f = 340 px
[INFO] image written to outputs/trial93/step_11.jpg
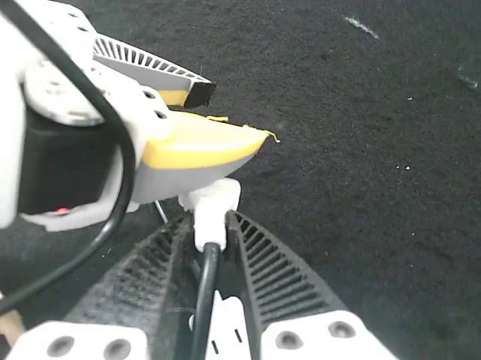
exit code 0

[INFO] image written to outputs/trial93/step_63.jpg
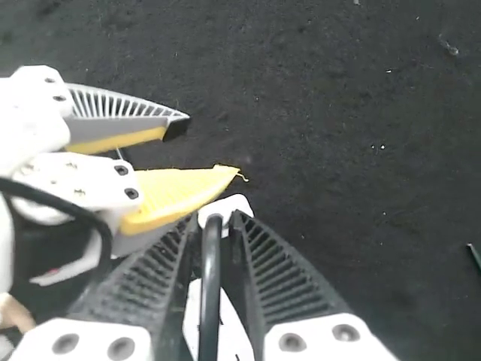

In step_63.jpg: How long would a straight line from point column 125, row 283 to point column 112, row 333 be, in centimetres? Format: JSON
{"answer_cm": 1.8}

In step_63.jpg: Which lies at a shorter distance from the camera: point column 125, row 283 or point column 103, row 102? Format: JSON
{"answer": "point column 125, row 283"}

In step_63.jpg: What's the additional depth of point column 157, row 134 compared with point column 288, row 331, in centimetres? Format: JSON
{"answer_cm": 10.8}

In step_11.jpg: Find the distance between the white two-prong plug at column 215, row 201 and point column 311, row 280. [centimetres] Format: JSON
{"answer_cm": 4.6}

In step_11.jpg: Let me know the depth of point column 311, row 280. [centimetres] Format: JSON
{"answer_cm": 9.1}

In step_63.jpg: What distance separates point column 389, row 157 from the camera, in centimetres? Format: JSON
{"answer_cm": 23.2}

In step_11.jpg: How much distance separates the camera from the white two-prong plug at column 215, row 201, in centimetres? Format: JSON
{"answer_cm": 12.4}

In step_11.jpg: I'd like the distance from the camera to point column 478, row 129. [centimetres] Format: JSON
{"answer_cm": 24.4}

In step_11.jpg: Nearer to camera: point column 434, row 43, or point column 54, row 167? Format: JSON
{"answer": "point column 54, row 167"}

